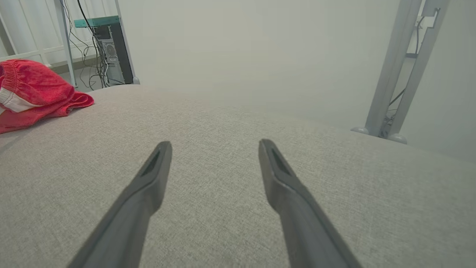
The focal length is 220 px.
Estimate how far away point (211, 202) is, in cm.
17.2
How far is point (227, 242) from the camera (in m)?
0.141
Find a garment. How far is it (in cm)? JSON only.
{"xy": [15, 92], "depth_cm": 30.0}
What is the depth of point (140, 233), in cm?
7.0
